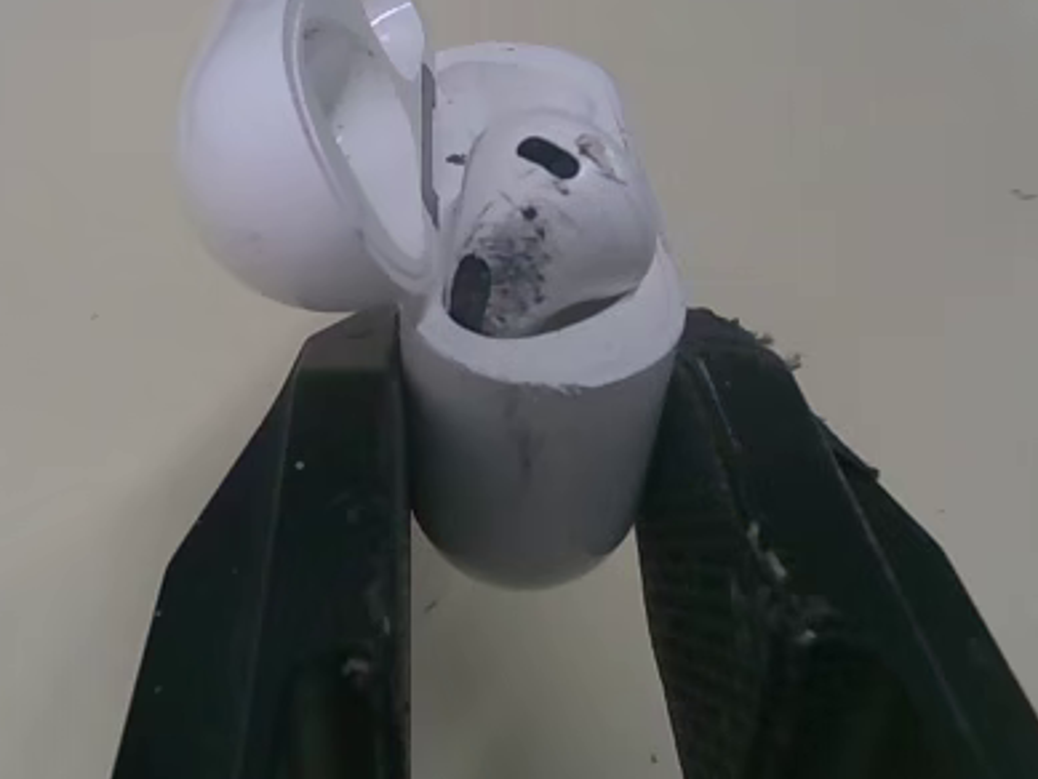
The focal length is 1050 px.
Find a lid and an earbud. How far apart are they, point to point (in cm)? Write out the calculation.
Lid: at (388, 94), depth ≈ 8.0 cm
Earbud: at (553, 220), depth ≈ 7.0 cm
Offset across the image ≈ 1.5 cm
Depth offset = 8.0 - 7.0 = 1.0 cm
Total distance = sqrt(offset across the image^2 + depth offset^2) = sqrt(1.5^2 + 1.0^2) = 1.8 cm
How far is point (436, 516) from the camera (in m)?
0.079
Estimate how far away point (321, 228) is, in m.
0.069
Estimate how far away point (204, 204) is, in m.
0.072
